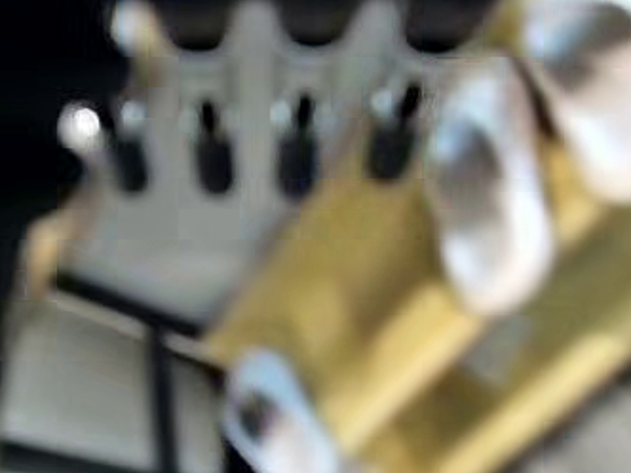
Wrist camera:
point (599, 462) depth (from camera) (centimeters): 76.1
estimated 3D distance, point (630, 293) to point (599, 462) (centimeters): 22.9
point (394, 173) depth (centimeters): 15.1
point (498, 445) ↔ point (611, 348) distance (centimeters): 17.3
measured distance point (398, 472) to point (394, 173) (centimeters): 74.2
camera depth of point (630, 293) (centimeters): 69.8
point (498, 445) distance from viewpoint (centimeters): 73.3
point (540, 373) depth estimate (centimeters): 72.9
